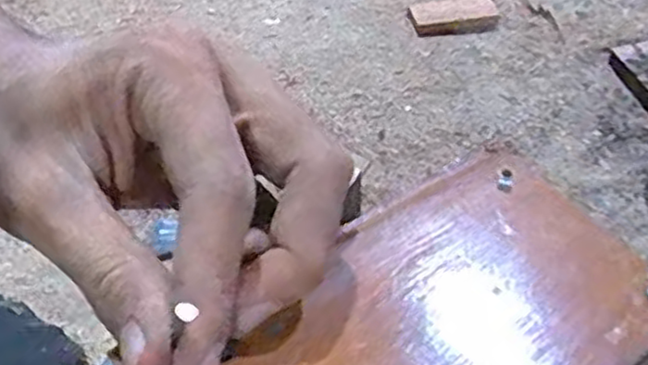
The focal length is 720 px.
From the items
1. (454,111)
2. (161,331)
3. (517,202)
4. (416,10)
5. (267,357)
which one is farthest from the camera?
(416,10)

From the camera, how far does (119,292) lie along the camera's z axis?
0.173 meters

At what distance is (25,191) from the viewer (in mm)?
186

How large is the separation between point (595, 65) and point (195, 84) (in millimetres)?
503

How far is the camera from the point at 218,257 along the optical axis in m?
0.171

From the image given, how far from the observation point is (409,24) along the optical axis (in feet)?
2.178

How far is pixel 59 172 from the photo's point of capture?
187 mm

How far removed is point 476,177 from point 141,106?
0.120 m

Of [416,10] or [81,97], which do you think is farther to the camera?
[416,10]

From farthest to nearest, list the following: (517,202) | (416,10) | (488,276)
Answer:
1. (416,10)
2. (517,202)
3. (488,276)

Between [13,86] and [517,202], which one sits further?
[517,202]

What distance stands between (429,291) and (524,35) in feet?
1.592

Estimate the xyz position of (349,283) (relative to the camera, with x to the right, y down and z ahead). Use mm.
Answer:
(7, 29, 207)

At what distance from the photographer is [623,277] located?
0.736ft

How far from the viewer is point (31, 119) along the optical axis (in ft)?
0.623

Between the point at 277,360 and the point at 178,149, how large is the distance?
6.0 centimetres

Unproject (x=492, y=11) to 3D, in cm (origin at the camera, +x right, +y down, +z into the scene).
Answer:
(15.6, -15.8, 66.9)

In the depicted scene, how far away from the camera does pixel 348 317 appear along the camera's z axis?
200mm

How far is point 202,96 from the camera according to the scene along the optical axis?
7.21 inches

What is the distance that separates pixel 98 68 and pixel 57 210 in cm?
4.0

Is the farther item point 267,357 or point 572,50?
point 572,50

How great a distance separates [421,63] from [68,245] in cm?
48.4

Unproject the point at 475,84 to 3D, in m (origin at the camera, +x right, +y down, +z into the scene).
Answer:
(0.126, -0.081, 0.601)
